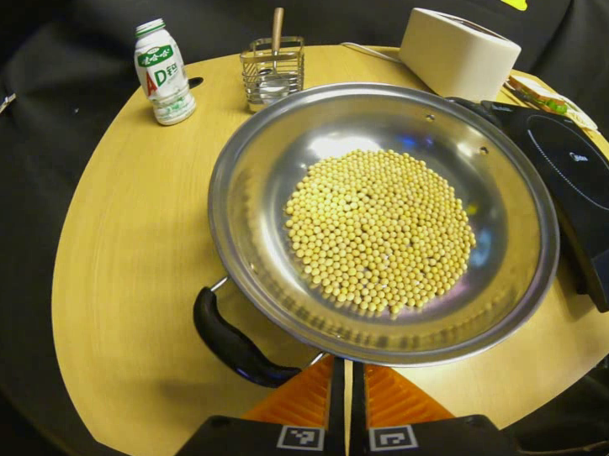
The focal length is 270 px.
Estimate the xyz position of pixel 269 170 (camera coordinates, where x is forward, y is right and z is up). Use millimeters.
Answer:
(212, -29, 52)

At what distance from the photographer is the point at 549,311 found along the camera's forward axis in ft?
0.616

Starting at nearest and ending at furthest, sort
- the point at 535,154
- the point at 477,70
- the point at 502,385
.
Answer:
the point at 502,385 → the point at 535,154 → the point at 477,70

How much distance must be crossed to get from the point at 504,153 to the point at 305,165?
0.182 meters

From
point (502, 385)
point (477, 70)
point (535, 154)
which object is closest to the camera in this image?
point (502, 385)

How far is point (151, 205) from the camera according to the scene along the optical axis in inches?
10.97

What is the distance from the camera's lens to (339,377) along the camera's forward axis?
0.359 feet

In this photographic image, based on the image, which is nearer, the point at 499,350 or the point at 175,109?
the point at 499,350

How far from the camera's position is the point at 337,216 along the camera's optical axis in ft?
0.712

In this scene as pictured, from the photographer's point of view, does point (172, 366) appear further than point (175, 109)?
No

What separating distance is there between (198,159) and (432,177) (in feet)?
0.891

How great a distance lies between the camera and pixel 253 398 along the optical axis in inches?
6.90

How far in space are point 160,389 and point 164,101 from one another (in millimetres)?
396

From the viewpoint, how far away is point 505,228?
0.182 metres

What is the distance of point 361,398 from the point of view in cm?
9.1

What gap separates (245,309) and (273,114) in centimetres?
18.1

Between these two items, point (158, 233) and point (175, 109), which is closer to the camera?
point (158, 233)

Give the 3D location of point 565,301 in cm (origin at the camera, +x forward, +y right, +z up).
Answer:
(18.9, 29.0, -9.7)

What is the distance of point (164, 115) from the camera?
0.338 meters

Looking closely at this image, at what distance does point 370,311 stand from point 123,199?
1.033 feet

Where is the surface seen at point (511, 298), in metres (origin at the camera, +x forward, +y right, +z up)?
(0.137, 0.136, -0.054)

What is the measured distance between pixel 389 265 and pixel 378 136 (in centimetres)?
14.1

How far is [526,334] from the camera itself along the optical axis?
0.181m
